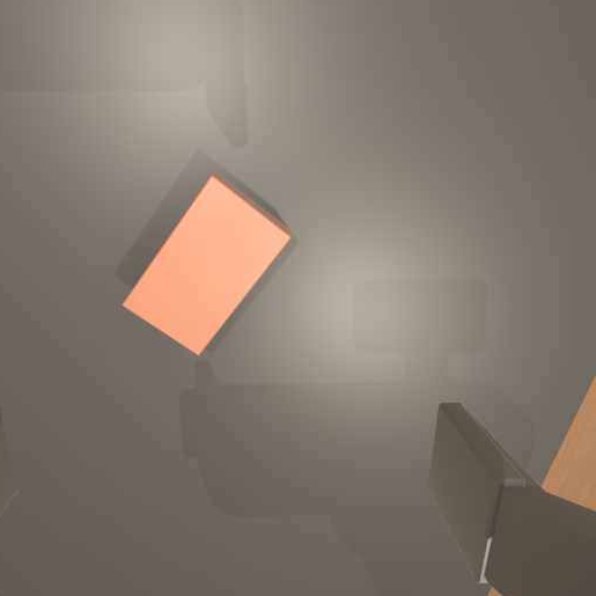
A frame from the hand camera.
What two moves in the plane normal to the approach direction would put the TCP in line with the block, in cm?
Left 2.0 cm, up 1.5 cm.
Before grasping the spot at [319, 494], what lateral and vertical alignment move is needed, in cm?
Right 5.1 cm, down 16.7 cm.
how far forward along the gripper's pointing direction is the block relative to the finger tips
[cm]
About 14.6 cm.
